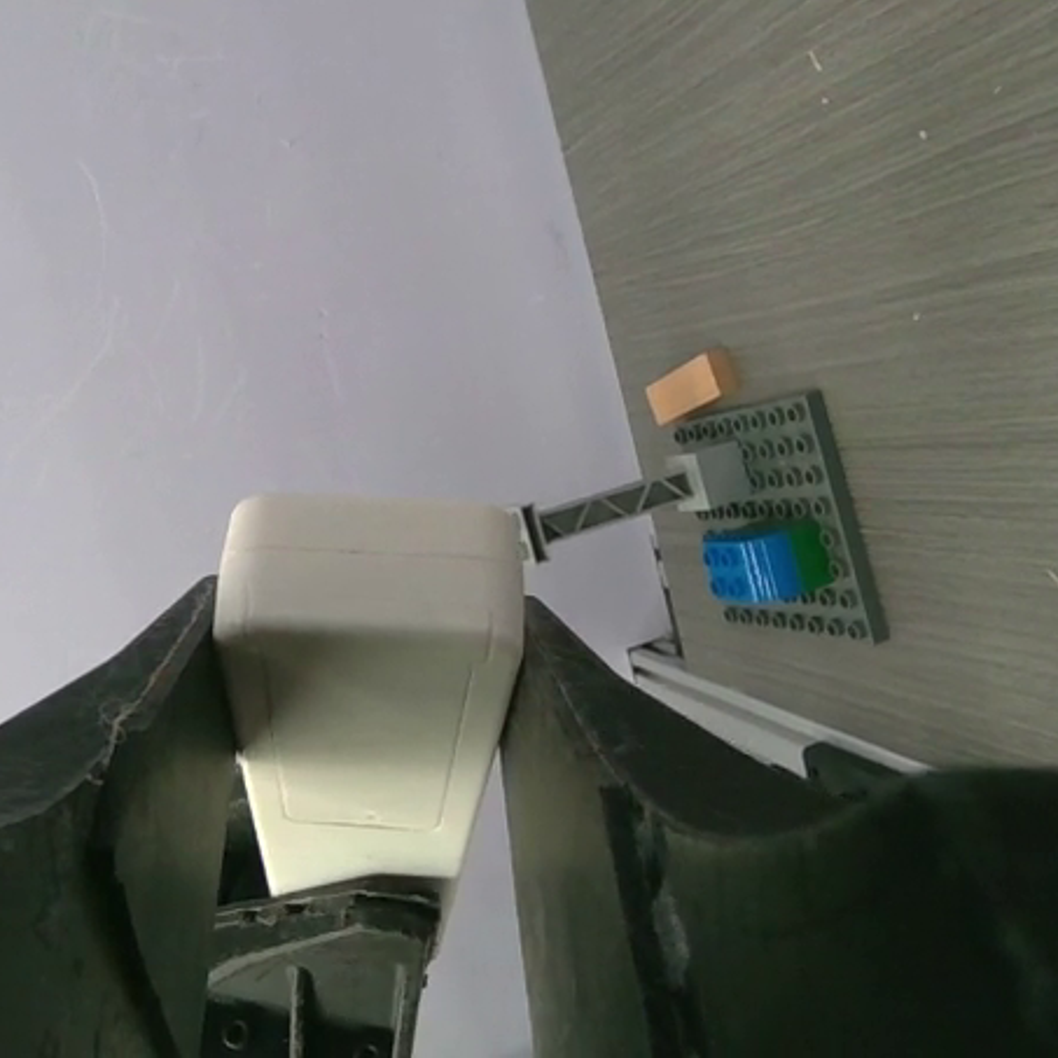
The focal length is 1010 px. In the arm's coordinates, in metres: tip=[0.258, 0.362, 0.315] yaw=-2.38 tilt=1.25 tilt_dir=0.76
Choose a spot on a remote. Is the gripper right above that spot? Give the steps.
Remote: pixel (365, 732)
Where the gripper would land: right of the picture
Offset right in the picture ≈ 0.021 m, ignoring height (the point only appears left of the landing spot because of the viewpoint)
Offset up in the picture ≈ 0.008 m
Picture right, in the arm's axes = (cos(yaw), sin(yaw)) = (cos(-2.38), sin(-2.38)) = (-0.724, -0.690)
Picture up, in the arm's axes = (-sin(yaw), cos(yaw)) = (0.690, -0.724)
Move = offset right * picture right + offset up * picture up = 0.021 * (-0.724, -0.690) + 0.008 * (0.690, -0.724) = (-0.010, -0.020) m
Target = tip + move = (0.258, 0.362) + (-0.010, -0.020) = (0.248, 0.342) m
Length of the move = sqrt((-0.010)^2 + (-0.020)^2) = 0.022 m
Lined up (within 0.02 m)? 0.022 >= 0.02, so no
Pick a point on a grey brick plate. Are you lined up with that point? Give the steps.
Grey brick plate: pixel (848, 552)
Where the gripper would land: right of the picture
Offset right in the picture ≈ -0.127 m
Offset up in the picture ≈ -0.267 m
Picture right, in the arm's axes = (cos(yaw), sin(yaw)) = (cos(-2.38), sin(-2.38)) = (-0.724, -0.690)
Picture up, in the arm's axes = (-sin(yaw), cos(yaw)) = (0.690, -0.724)
Move = offset right * picture right + offset up * picture up = -0.127 * (-0.724, -0.690) + (-0.267) * (0.690, -0.724) = (-0.092, 0.281) m
Target = tip + move = (0.258, 0.362) + (-0.092, 0.281) = (0.166, 0.643) m
Length of the move = sqrt((-0.092)^2 + 0.281^2) = 0.296 m
Lined up (within 0.02 m)? 0.296 >= 0.02, so no
